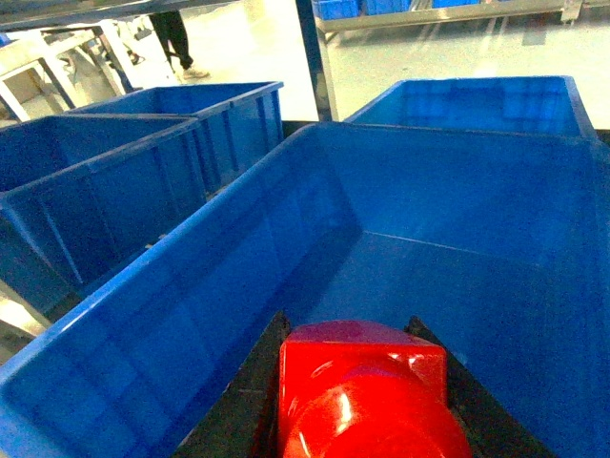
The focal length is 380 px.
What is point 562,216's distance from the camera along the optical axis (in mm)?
406

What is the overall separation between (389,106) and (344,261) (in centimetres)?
40.0

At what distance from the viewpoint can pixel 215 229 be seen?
1.193ft

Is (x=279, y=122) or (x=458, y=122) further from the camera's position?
(x=279, y=122)

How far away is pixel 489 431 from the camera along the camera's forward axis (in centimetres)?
6.4

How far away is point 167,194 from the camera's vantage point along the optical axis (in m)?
0.682

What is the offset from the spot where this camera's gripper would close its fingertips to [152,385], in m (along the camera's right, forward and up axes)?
(-0.141, 0.219, -0.100)

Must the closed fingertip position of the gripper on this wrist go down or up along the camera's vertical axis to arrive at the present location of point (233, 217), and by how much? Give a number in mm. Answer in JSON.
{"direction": "up", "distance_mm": 44}

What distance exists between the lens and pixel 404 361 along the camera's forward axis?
74 millimetres

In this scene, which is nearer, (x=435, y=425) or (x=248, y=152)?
(x=435, y=425)

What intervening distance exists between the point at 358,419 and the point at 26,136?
107.3 cm

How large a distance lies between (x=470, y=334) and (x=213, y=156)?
23.80 inches

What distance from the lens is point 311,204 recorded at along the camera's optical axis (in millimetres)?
524

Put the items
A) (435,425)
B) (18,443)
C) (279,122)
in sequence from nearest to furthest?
1. (435,425)
2. (18,443)
3. (279,122)

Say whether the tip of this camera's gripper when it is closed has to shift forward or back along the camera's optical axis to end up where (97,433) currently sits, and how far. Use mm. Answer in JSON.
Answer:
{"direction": "forward", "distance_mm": 176}

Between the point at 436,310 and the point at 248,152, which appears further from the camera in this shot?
the point at 248,152

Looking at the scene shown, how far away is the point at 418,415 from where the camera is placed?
61 mm

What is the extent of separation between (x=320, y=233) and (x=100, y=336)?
0.343m

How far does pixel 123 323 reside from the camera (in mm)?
286

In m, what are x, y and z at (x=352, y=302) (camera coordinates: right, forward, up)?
(0.050, 0.460, -0.078)

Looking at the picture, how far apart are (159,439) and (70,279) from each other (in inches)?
12.82

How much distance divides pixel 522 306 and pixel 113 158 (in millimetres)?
575

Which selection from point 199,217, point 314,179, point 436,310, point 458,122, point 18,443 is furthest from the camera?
point 458,122

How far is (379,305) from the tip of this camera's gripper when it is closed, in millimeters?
362

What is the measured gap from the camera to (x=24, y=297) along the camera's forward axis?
37.0 cm

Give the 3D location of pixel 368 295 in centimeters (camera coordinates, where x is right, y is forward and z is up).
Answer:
(7.1, 46.7, -6.9)

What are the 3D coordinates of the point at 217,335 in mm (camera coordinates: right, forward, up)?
(-95, 391, -99)
